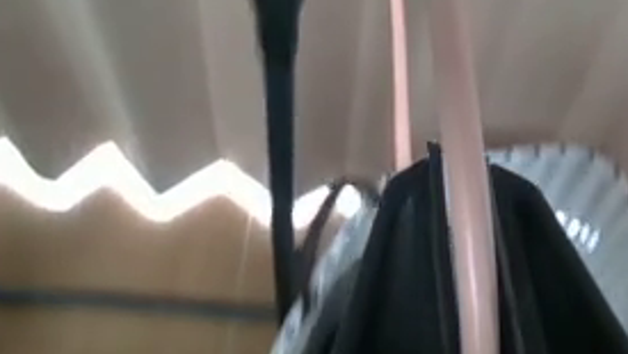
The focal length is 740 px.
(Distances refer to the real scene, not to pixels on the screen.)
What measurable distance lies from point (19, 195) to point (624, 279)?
837 mm

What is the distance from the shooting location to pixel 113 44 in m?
0.93

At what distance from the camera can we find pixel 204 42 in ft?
3.02

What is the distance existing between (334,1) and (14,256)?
582mm

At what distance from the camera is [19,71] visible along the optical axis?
37.42 inches

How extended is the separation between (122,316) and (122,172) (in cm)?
22.1

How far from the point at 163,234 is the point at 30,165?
0.20m

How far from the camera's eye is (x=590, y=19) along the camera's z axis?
32.79 inches

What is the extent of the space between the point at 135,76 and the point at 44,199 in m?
0.27

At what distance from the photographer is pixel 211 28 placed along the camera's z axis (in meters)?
0.90

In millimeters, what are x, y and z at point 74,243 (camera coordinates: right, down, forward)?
(-331, 95, 1093)

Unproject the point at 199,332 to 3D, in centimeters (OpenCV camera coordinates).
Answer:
(-15.3, 21.6, 104.9)

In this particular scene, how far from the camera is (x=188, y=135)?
1093mm

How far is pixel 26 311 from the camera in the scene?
3.438 ft

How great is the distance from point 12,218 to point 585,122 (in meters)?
0.80

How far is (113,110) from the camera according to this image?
1.05 meters

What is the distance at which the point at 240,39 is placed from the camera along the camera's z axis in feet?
2.99

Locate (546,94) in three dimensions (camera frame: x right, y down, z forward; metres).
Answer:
(0.300, -0.105, 0.932)
